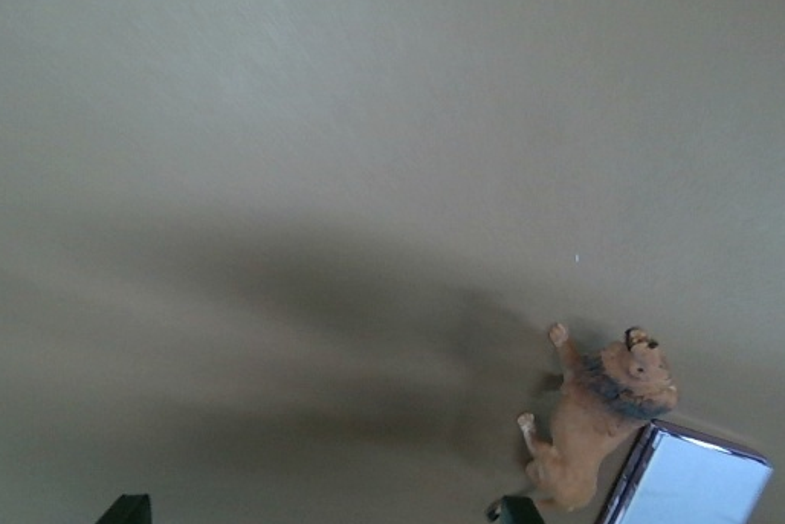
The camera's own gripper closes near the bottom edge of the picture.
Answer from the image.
Q: How far laterally do the gripper fingers have to travel to be aligned with the pale lavender rectangular phone located at (681,511)? Round it.
A: Right by 18 cm
Q: How far laterally do the gripper fingers have to travel to be aligned with the small brown lion figurine located at (590,425)? Round it.
A: Right by 11 cm
Q: Forward distance along the approach axis, fingertips to the pale lavender rectangular phone located at (681,511)? Round it.
A: 15 cm
Q: How far in front of the tool tip does the small brown lion figurine located at (590,425) sit along the gripper's axis, ignoring sideways offset? Round it.
A: 9 cm
Q: Looking at this wrist-camera photo, should the end effector go up or down to be pointed right at the pale lavender rectangular phone located at (681,511)?
A: Down
